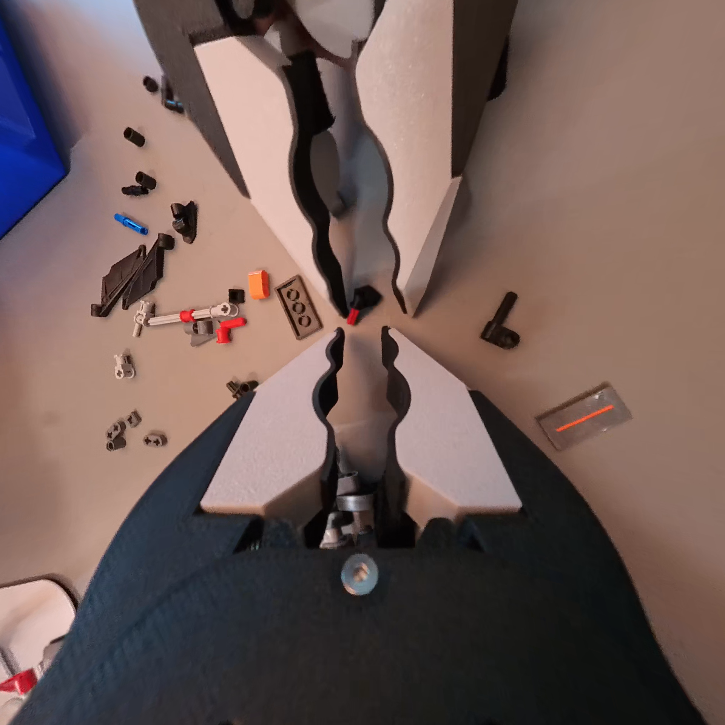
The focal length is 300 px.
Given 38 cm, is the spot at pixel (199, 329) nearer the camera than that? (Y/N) Y
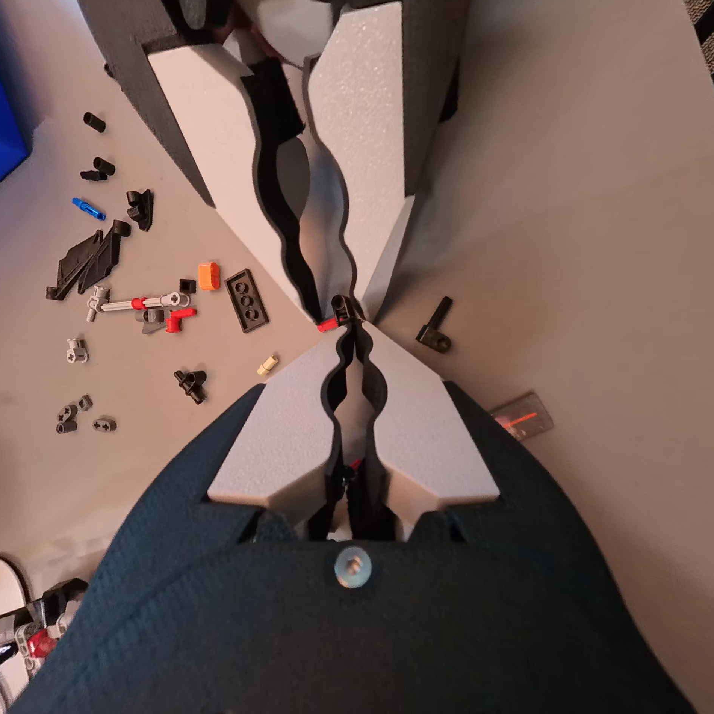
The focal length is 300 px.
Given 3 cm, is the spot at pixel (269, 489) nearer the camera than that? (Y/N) N
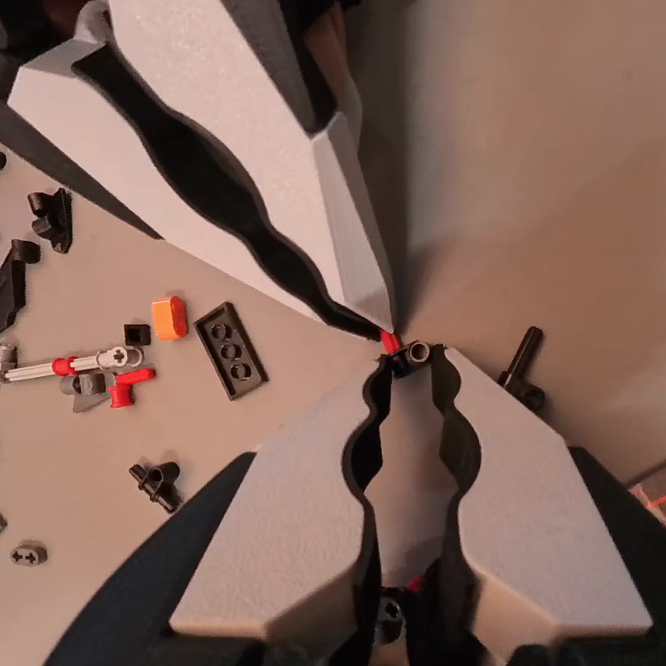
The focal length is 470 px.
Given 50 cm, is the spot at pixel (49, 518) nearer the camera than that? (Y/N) Y
